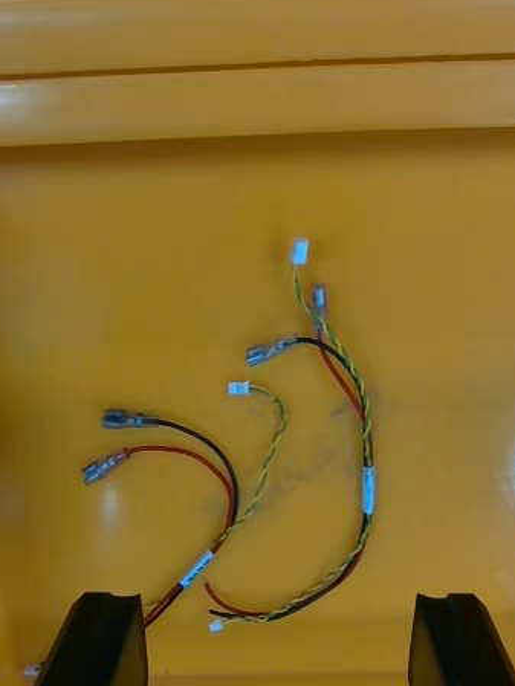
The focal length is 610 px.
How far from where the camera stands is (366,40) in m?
0.134

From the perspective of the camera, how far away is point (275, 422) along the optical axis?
0.249 m

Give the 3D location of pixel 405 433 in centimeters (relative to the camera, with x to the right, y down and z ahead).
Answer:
(6.1, 3.7, 24.9)

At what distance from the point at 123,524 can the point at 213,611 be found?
65 mm

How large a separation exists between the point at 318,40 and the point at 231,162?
0.076 m

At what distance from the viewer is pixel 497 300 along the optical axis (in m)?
0.225

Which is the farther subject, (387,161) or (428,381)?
(428,381)

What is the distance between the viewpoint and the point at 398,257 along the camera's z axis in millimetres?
219

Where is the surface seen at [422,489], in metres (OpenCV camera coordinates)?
(0.071, 0.063, 0.261)

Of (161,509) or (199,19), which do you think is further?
(161,509)

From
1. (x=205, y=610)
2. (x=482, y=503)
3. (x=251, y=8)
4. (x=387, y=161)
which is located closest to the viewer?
(x=251, y=8)

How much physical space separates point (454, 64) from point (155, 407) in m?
0.168

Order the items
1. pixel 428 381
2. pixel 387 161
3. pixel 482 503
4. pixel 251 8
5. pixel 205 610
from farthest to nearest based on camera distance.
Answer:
pixel 205 610 → pixel 482 503 → pixel 428 381 → pixel 387 161 → pixel 251 8

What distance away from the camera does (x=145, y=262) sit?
0.223m

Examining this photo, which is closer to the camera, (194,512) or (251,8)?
(251,8)

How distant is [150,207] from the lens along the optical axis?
8.44 inches

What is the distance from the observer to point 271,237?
0.714ft

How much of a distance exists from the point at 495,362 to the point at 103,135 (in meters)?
0.170

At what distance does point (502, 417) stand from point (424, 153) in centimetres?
11.4

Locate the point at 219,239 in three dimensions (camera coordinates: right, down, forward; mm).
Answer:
(-14, -38, 218)

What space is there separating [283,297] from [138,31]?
0.112m

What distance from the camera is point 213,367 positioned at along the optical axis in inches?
9.43

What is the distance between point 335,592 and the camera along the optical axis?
0.286 m
